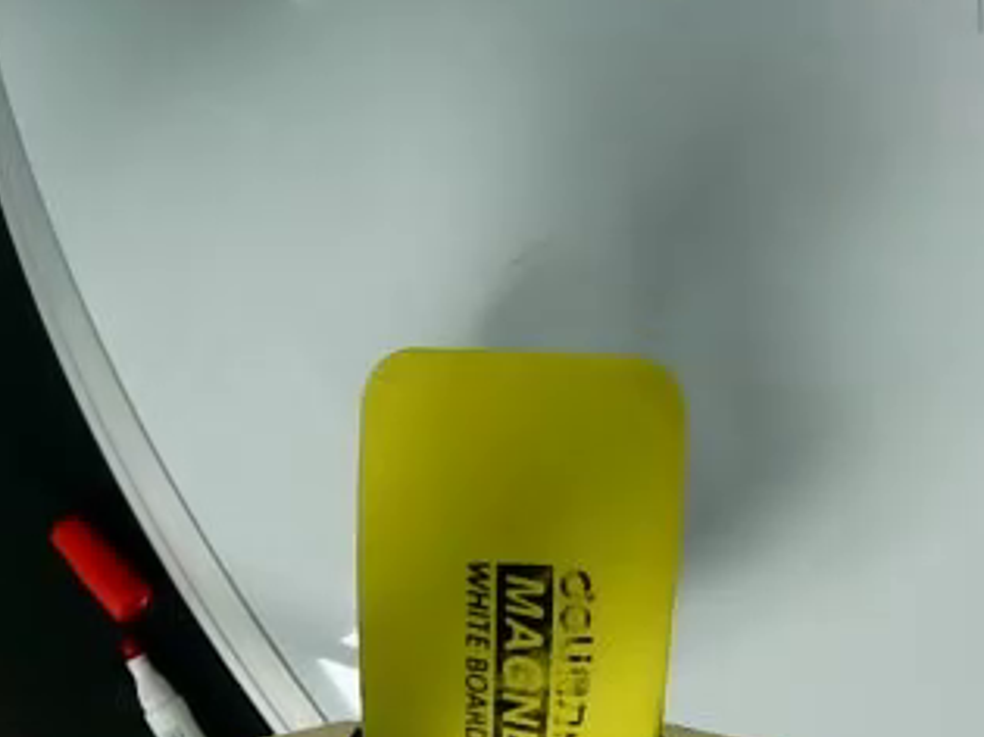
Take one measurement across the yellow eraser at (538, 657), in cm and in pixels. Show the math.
Physical span ≈ 4.3 cm
Edges: (362, 653), (668, 661)
Apparent span = √((668 − 362)² + (661 − 653)²) = 306 px
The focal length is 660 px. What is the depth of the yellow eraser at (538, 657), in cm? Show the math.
Distance from the camera = focal length × physical span / apparent span = 660 × 4.3 / 306 = 9.3 cm
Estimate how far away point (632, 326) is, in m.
0.17
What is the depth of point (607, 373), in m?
0.09
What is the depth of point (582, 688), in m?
0.09
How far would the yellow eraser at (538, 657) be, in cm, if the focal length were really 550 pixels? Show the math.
Distance from the camera = focal length × physical span / apparent span = 550 × 4.3 / 306 = 7.7 cm
